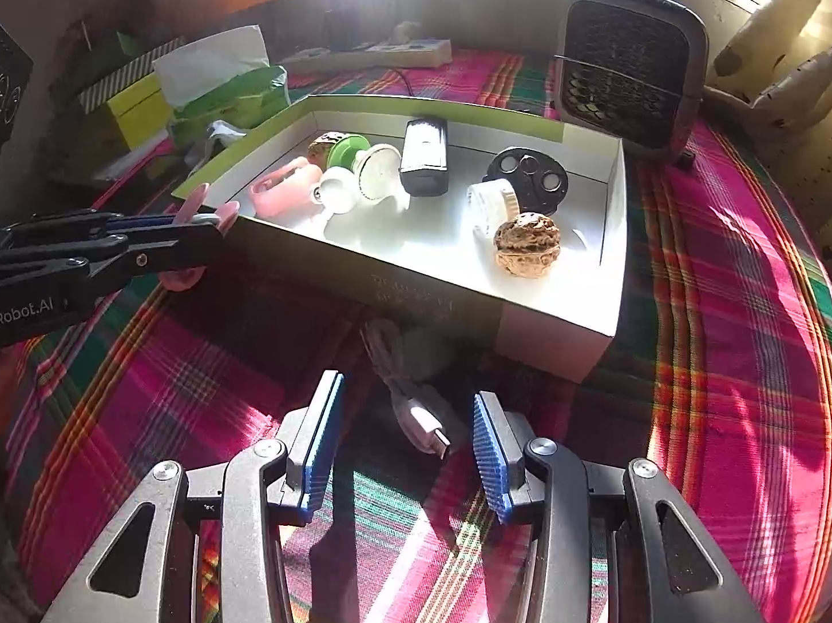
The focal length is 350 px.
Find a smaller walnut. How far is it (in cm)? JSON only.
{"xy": [525, 242], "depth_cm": 13.6}
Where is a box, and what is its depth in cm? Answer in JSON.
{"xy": [561, 340], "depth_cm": 11.0}
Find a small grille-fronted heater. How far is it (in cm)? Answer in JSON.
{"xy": [633, 51], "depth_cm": 15.6}
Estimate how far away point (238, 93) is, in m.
0.300
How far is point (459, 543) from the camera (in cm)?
9.3
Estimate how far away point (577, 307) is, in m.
0.140
